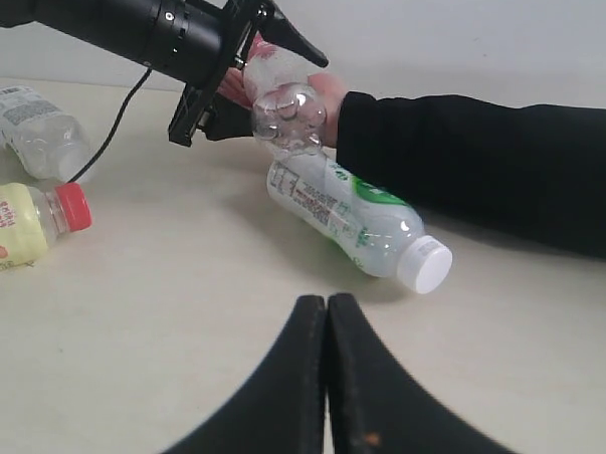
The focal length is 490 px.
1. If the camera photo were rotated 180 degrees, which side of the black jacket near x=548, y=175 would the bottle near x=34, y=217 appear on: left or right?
Right
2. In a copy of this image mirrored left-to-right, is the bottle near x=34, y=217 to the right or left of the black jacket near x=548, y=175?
Right
